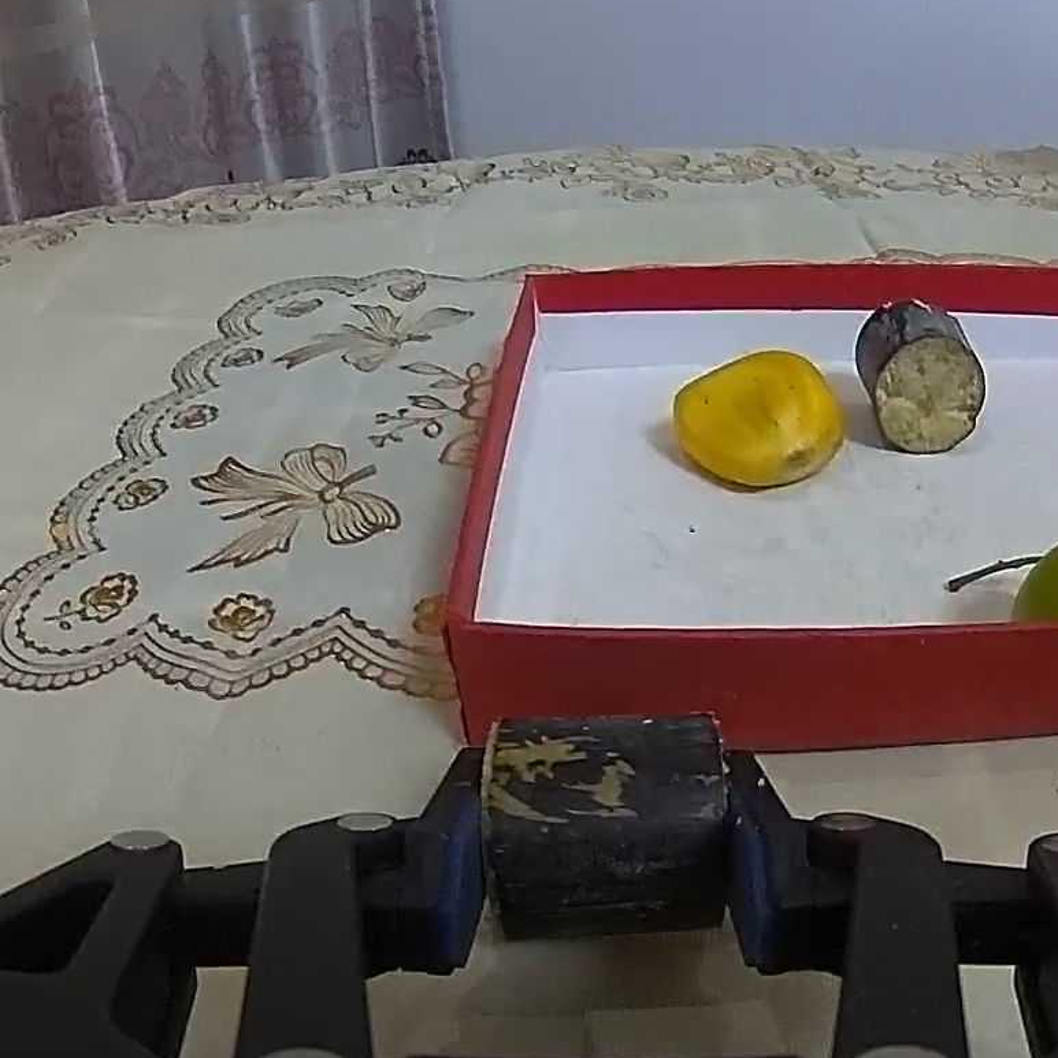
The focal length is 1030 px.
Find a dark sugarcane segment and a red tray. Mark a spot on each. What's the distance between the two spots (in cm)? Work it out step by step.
Dark sugarcane segment: pixel (601, 813), depth ≈ 13.1 cm
Red tray: pixel (586, 523), depth ≈ 26.8 cm
Offset in the image plane ≈ 3.9 cm
Depth offset = 26.8 - 13.1 = 13.7 cm
Total distance = √(offset in the image plane² + depth offset²) = √(3.9² + 13.7²) = 14.2 cm
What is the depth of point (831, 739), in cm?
19.4
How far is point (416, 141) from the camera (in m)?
1.342
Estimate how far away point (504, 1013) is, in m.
0.150
